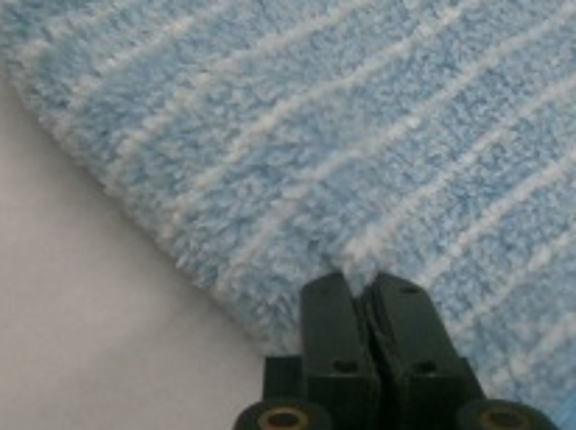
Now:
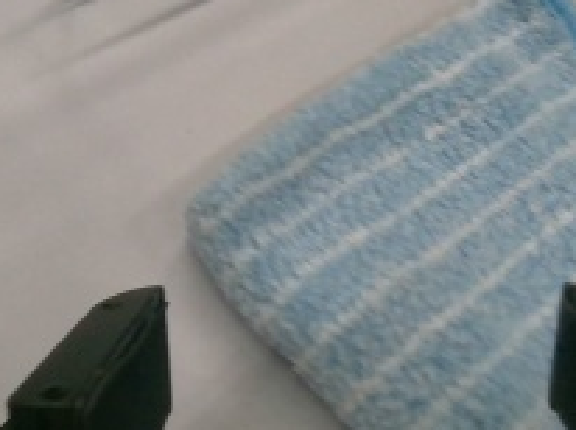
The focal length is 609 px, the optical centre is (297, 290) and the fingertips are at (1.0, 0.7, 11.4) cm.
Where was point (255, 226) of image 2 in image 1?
[49, 14]
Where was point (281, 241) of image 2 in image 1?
[82, 33]
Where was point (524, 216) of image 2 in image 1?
[395, 13]
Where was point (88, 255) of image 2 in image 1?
out of view
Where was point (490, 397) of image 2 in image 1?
[322, 209]
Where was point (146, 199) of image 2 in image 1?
out of view
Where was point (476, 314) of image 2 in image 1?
[320, 107]
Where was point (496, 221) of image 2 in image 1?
[360, 17]
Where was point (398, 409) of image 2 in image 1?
[220, 229]
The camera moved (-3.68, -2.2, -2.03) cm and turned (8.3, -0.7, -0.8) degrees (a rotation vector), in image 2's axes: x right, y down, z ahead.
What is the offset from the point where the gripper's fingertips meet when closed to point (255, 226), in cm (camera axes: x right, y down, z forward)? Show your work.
In image 1: (49, 14)
Lens distortion: small
Corrected for the turn = (49, 14) rotated by (-8.3, 0.7, 0.8) degrees = (73, 112)
Parallax in x = 73 - 255 = -182 px
Pixels from centre = 73 - 297 = -224 px
Depth = (focal length · move right - pixels from centre · move ahead) / parallax = (609 · (-3.68) - (-224) · (-2.03)) / (-182) = (-2241.12 - 454.72) / (-182) = -2695.84 / (-182) = 14.8 cm
Right of the camera = (x - centre x) · depth / focal length = (255 - 297) · 14.8 / 609 = -1.0 cm
Down from the camera = (y - centre y) · depth / focal length = (226 - 290) · 14.8 / 609 = -1.6 cm
Offset = (right, down, depth) - fingertips = (-1.0, -1.6, 14.8) - (1.0, 0.7, 11.4) = (-2.0, -2.3, 3.4) cm
Would closing now pinch that exact spot? no
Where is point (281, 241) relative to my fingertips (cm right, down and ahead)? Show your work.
In image 1: (82, 33)
Lens distortion: small
Corrected for the turn = (82, 33) rotated by (-8.3, 0.7, 0.8) degrees = (103, 130)
Parallax in x = 103 - 281 = -178 px
Pixels from centre = 103 - 297 = -194 px
Depth = (focal length · move right - pixels from centre · move ahead) / parallax = (609 · (-3.68) - (-194) · (-2.03)) / (-178) = (-2241.12 - 393.82) / (-178) = -2634.94 / (-178) = 14.8 cm
Right of the camera = (x - centre x) · depth / focal length = (281 - 297) · 14.8 / 609 = -0.4 cm
Down from the camera = (y - centre y) · depth / focal length = (241 - 290) · 14.8 / 609 = -1.2 cm
Offset = (right, down, depth) - fingertips = (-0.4, -1.2, 14.8) - (1.0, 0.7, 11.4) = (-1.4, -1.9, 3.4) cm
Would closing now pinch that exact spot? no
